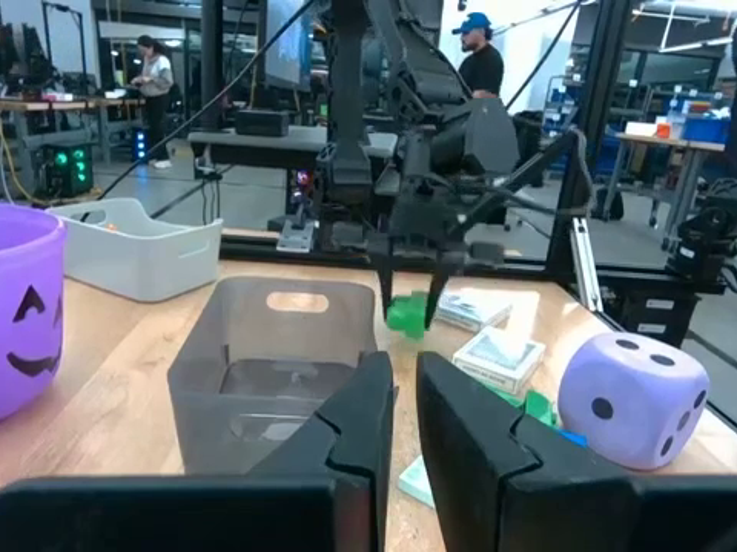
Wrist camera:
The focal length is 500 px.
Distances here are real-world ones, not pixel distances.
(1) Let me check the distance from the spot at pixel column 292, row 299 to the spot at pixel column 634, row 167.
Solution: 520.3 centimetres.
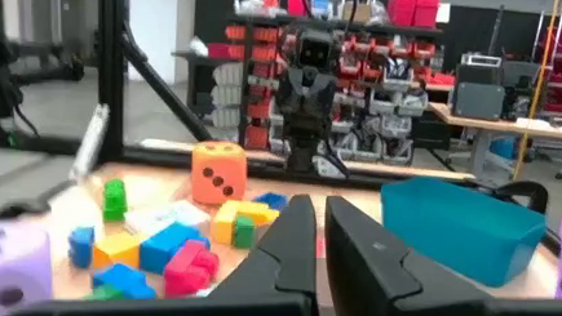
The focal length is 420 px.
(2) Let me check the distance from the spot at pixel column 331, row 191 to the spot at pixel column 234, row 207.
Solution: 23.2 centimetres.
